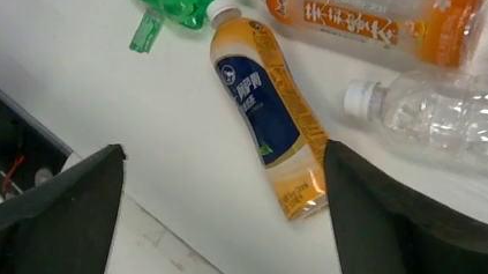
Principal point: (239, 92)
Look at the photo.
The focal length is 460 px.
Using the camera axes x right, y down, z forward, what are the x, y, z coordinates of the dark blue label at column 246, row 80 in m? 0.006, -0.010, 0.388
